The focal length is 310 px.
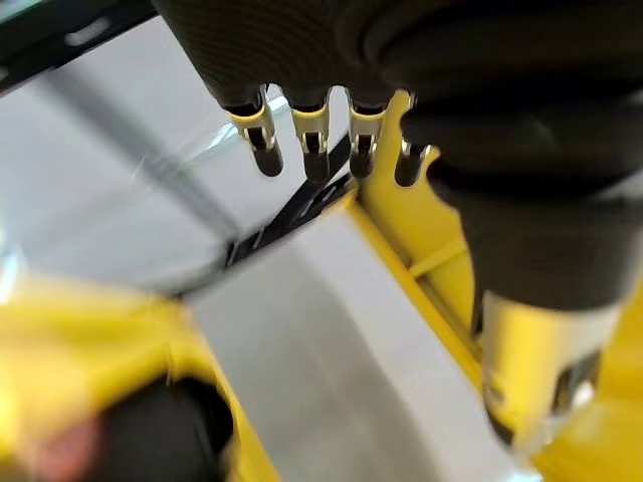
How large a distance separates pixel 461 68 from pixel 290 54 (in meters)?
0.04

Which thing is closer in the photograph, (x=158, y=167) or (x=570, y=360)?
(x=570, y=360)

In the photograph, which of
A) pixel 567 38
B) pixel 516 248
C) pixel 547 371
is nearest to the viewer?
pixel 567 38

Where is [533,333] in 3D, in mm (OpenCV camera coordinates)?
(51, 19, 79)

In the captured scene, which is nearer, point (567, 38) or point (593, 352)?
point (567, 38)

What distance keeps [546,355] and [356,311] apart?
66.2cm

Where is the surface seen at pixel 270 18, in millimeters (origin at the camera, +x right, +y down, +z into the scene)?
(-11, -48, 62)

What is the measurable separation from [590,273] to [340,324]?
2.259ft

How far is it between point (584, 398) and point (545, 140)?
10.6 centimetres

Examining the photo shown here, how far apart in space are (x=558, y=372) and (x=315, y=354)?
658 mm

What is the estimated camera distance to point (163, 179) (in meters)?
0.71

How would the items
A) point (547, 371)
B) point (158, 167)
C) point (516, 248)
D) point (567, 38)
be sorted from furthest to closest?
point (158, 167) > point (547, 371) > point (516, 248) > point (567, 38)

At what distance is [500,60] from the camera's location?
0.156ft

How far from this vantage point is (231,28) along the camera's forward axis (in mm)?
67

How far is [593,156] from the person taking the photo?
4.8 cm

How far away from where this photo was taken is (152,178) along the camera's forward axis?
709 mm

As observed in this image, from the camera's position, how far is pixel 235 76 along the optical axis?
0.264 feet

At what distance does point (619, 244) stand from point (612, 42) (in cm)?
3.3

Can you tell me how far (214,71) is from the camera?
0.264 ft

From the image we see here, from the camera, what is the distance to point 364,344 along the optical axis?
72.8 centimetres

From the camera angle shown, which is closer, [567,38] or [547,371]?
[567,38]

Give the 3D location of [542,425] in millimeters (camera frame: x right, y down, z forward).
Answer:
(75, 59, 111)

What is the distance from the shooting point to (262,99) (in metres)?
0.12
